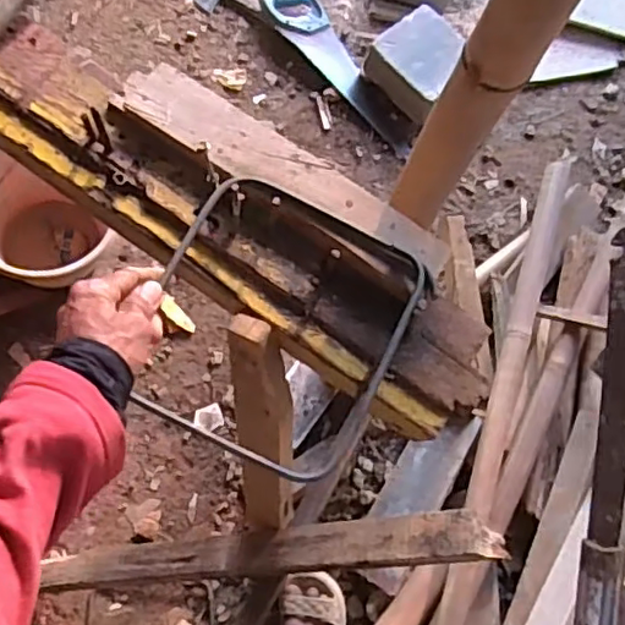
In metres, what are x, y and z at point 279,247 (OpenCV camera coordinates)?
(-0.029, -0.057, 0.625)

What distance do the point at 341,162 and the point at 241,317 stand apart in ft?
3.743

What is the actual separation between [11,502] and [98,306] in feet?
0.511

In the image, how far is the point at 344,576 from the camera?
1331 mm

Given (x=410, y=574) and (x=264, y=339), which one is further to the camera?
(x=410, y=574)

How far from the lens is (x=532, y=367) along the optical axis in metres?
1.451

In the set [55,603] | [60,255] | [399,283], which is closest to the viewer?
[399,283]

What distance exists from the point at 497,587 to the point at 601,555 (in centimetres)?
96.5

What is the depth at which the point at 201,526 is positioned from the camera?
1.352 metres

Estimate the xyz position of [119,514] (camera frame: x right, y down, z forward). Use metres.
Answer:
(-0.367, 0.383, 1.341)

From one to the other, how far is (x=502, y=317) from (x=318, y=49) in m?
0.816

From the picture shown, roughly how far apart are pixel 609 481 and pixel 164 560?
764mm

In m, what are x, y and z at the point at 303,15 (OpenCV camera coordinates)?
(-0.022, -0.749, 1.801)

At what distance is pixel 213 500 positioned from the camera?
53.76 inches

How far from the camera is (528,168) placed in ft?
5.764

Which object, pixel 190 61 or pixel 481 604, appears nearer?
pixel 481 604

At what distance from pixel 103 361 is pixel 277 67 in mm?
1463

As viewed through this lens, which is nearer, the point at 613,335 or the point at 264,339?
the point at 613,335

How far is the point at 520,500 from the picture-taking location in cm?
133.4

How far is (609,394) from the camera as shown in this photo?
502 mm

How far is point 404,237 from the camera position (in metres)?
0.626

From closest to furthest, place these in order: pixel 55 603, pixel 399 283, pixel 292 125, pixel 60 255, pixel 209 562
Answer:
pixel 399 283 → pixel 209 562 → pixel 55 603 → pixel 60 255 → pixel 292 125

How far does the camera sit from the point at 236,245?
62.8cm
